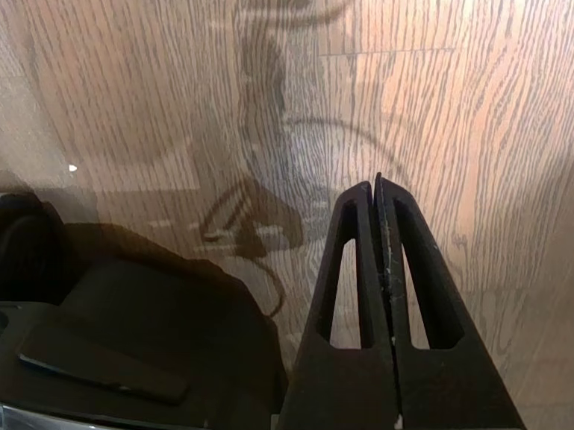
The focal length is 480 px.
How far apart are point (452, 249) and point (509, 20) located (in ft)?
0.834

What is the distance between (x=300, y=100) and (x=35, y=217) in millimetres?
282

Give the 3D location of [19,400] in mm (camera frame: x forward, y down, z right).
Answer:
(310, 114, -163)

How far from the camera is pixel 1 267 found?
1.440ft

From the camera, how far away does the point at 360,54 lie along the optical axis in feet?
1.320

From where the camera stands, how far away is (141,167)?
0.487m

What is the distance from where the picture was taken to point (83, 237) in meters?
0.550

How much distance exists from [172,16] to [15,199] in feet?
0.772

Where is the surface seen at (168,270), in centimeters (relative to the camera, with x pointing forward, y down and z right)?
(57.4, 6.3, -13.6)

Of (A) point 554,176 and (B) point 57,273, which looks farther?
(B) point 57,273

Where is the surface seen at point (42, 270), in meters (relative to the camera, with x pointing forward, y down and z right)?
(0.494, 0.054, -0.238)

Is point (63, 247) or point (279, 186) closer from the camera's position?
point (279, 186)

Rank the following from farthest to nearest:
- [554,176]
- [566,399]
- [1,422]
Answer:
[566,399], [554,176], [1,422]

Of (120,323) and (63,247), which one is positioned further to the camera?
(63,247)

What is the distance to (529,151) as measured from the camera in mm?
443

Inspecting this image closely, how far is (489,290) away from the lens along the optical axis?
1.869ft

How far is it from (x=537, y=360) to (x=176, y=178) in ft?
1.795

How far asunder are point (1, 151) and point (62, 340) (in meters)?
0.229

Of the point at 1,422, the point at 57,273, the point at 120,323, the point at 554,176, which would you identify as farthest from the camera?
the point at 57,273

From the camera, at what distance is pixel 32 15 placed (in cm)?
40.0

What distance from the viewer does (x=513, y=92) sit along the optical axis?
40.7cm

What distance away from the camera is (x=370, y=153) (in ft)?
1.520

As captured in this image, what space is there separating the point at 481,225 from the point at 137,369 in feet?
1.199
